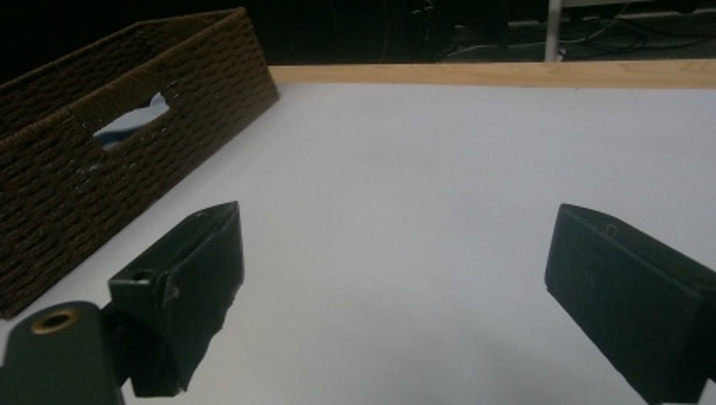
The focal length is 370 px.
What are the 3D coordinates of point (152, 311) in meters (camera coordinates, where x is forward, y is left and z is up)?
(0.061, 0.034, -0.018)

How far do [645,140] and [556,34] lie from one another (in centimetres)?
145.9

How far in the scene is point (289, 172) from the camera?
371 millimetres

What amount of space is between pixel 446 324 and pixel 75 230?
33.8 centimetres

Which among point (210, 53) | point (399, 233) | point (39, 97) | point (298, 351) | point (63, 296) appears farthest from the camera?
point (39, 97)

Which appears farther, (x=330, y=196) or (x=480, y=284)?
(x=330, y=196)

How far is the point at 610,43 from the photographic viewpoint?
1623mm

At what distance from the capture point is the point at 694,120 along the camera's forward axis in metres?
0.28

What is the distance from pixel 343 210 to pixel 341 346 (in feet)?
0.39

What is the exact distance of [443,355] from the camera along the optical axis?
202 mm

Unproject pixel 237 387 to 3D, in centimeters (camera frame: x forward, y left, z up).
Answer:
(21.9, 7.2, -11.1)

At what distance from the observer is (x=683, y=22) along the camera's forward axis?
62.07 inches

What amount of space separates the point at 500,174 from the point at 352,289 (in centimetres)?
14.9

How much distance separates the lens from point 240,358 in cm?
23.3

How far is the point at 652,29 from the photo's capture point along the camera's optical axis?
160.4cm

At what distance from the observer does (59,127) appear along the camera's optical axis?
312mm

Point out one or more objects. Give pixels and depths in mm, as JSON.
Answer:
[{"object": "white board", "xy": [406, 169], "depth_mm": 328}, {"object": "dark woven basket", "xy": [76, 178], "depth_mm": 329}]

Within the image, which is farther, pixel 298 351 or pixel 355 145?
pixel 355 145
